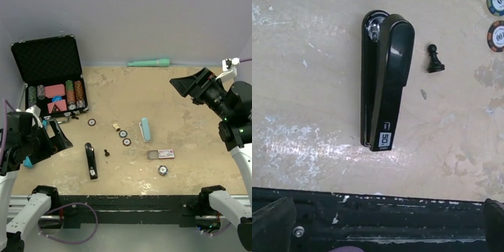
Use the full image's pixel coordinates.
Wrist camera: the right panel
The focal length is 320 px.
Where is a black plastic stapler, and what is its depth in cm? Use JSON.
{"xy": [386, 81], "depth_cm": 31.5}
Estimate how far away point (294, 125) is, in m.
0.347
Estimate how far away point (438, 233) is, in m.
0.482
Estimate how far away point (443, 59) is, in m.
0.398
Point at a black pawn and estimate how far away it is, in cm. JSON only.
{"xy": [435, 59], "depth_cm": 38.0}
